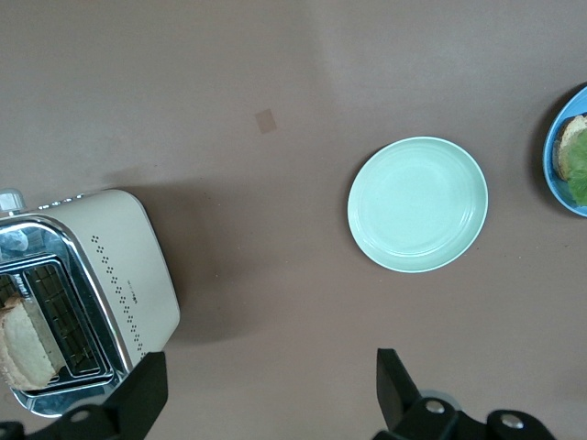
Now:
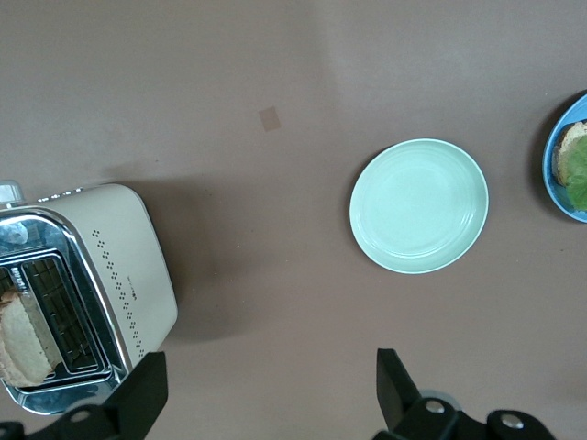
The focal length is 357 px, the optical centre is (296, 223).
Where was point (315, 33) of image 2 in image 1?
[309, 34]
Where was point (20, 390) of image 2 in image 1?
[27, 394]
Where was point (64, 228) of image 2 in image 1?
[63, 235]
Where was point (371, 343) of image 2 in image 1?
[373, 343]
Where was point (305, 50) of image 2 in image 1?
[299, 52]
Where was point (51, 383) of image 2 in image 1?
[55, 386]
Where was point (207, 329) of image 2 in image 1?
[210, 331]
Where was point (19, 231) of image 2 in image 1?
[20, 238]
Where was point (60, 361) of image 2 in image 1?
[64, 365]
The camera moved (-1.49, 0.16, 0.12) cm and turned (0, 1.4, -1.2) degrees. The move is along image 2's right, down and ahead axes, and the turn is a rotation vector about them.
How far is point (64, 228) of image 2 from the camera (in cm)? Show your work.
Match in image 1: (63, 235)
Lens distortion: small
Corrected for the turn = (63, 235) rotated by (0, -1.4, 1.2) degrees = (50, 230)
Parallax in x = 50 - 64 = -14 px
Pixels from centre = 50 - 296 = -246 px
Depth = (focal length * move right - pixels from centre * move ahead) / parallax = (357 * (-1.49) - (-246) * 0.12) / (-14) = (-531.93 - (-29.52)) / (-14) = -502.41 / (-14) = 35.9 cm
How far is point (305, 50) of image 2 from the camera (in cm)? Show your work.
Match in image 1: (299, 52)
Lens distortion: small
Corrected for the turn = (299, 52) rotated by (0, -1.4, 1.2) degrees = (294, 52)
Parallax in x = 294 - 305 = -11 px
Pixels from centre = 294 - 296 = -2 px
Depth = (focal length * move right - pixels from centre * move ahead) / parallax = (357 * (-1.49) - (-2) * 0.12) / (-11) = (-531.93 - (-0.24)) / (-11) = -531.69 / (-11) = 48.3 cm
